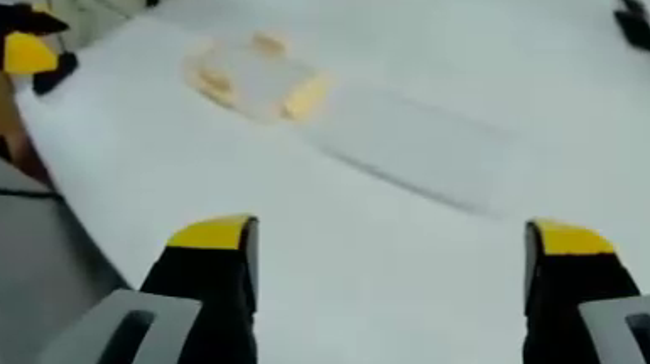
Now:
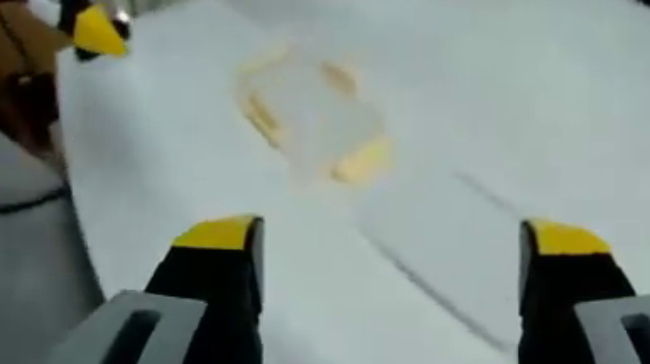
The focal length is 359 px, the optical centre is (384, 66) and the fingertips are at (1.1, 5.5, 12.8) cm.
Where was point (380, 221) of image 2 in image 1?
[334, 139]
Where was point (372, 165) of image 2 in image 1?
[314, 102]
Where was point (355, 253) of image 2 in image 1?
[318, 166]
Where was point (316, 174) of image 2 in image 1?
[268, 118]
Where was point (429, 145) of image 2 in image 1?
[358, 79]
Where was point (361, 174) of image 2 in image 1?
[306, 109]
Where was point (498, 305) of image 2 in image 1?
[461, 180]
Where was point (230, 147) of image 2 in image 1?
[190, 117]
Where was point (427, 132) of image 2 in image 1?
[354, 71]
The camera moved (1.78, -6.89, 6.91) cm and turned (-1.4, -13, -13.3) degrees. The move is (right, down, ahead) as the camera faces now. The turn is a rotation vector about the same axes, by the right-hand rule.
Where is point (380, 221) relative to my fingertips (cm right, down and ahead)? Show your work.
Same point in image 1: (334, 139)
Lens distortion: too large to triangulate
Depth ≈ 27.4 cm
Right of the camera ≈ -0.3 cm
Down from the camera ≈ 12.7 cm
From the fingertips = (right, down, depth) − fingertips = (-0.3, 12.7, 27.4) − (1.1, 5.5, 12.8) = (-1.4, 7.2, 14.6) cm
Would the fingertips close on that exact spot? no
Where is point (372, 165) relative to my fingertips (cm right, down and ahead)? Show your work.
Same point in image 1: (314, 102)
Lens distortion: small
With the camera's turn undone = (314, 102) rotated by (1.4, 13, 13.3) degrees = (390, 85)
Shift in y = 85 − 165 = -80 px
Pixels from centre = 85 − 66 = 19 px
Depth = (focal length × move down − pixels from centre × move ahead) ÷ shift = (359 × (-6.89) − 19 × 6.91) ÷ (-80) = (-2473.51 − 131.29) ÷ (-80) = -2604.8 ÷ (-80) = 32.6 cm
Right of the camera ≈ -1.1 cm
Down from the camera ≈ 9.3 cm
From the fingertips = (right, down, depth) − fingertips = (-1.1, 9.3, 32.6) − (1.1, 5.5, 12.8) = (-2.2, 3.8, 19.8) cm
Would the fingertips close on that exact spot? no
